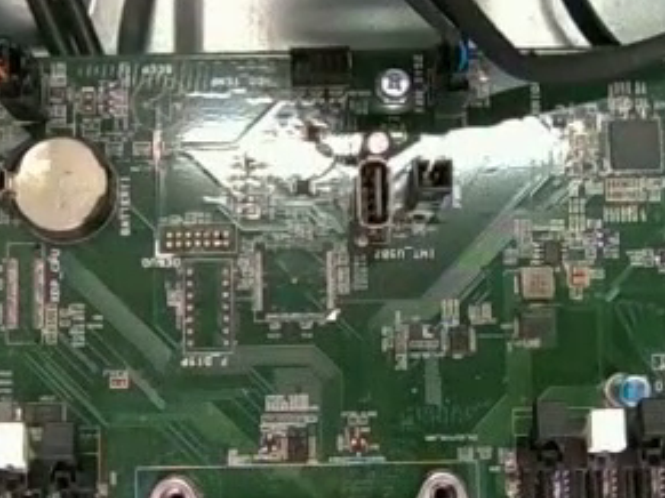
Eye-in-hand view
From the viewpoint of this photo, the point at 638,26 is 22.1 centimeters away.
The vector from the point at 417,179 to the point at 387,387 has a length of 4.3 centimeters.
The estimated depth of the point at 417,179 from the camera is 19.2 centimeters.
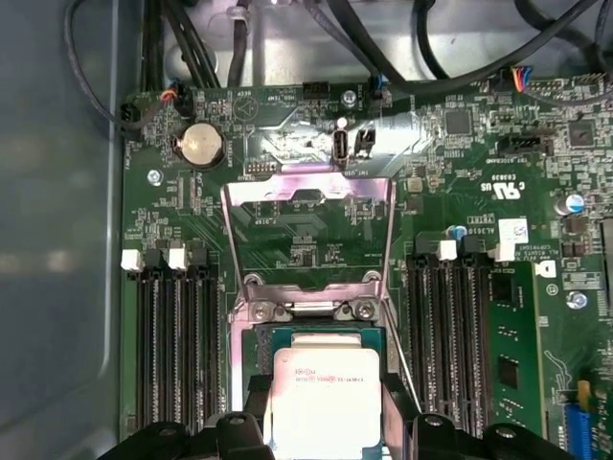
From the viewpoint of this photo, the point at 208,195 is 18.1 centimeters away.
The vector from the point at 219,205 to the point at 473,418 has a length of 15.0 centimeters.
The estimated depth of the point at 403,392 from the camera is 13.4 centimeters.
